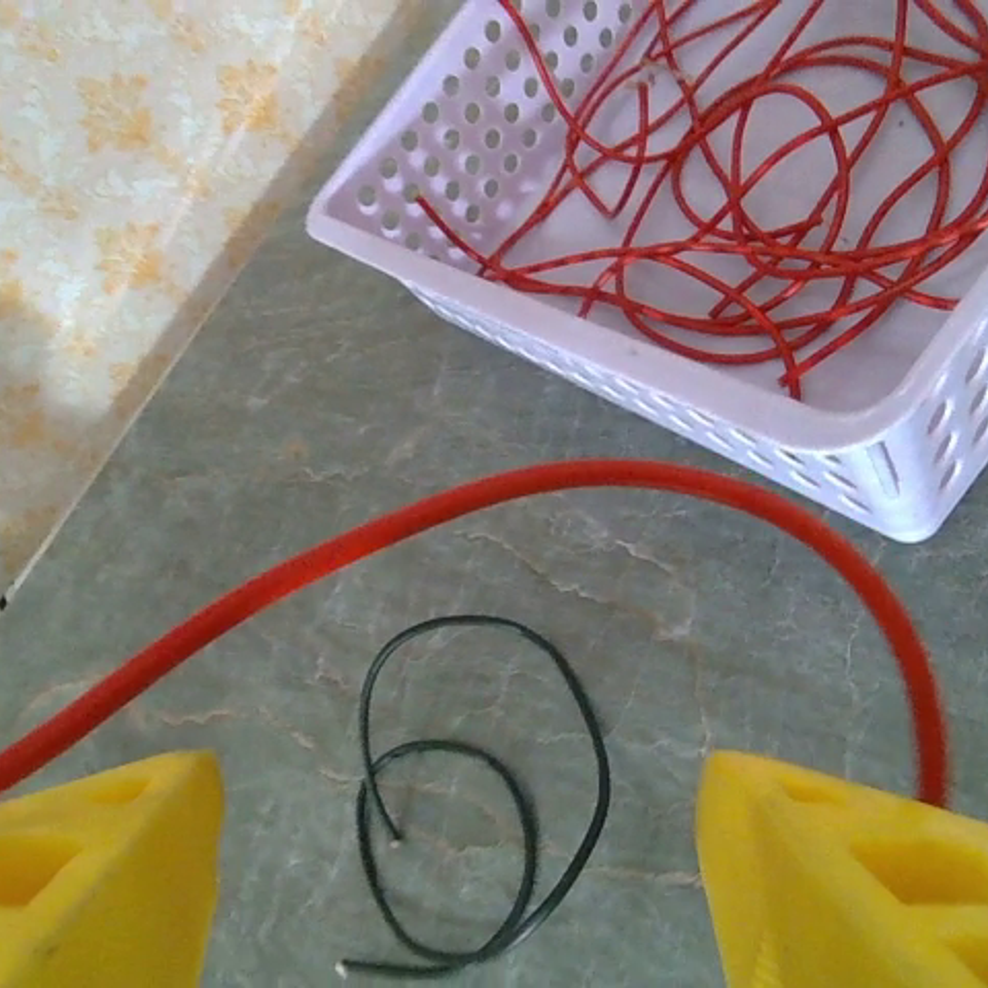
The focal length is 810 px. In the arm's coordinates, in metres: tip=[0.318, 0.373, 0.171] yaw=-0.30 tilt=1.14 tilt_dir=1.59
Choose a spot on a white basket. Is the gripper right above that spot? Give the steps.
White basket: at (906, 412)
Spot straight below the gripper: (810, 908)
Offset right in the picture: about 0.058 m
Offset up in the picture: about 0.073 m
Picture right, in the arm's axes = (cos(yaw), sin(yaw)) = (cos(-0.30), sin(-0.30)) = (0.955, -0.296)
Picture up, in the arm's axes = (-sin(yaw), cos(yaw)) = (0.296, 0.955)
Move = offset right * picture right + offset up * picture up = 0.058 * (0.955, -0.296) + 0.073 * (0.296, 0.955) = (0.077, 0.053) m
Target = tip + move = (0.318, 0.373) + (0.077, 0.053) = (0.395, 0.426) m
Length of the move = sqrt(0.077^2 + 0.053^2) = 0.093 m
Lined up (within 0.02 m)? 0.093 >= 0.02, so no
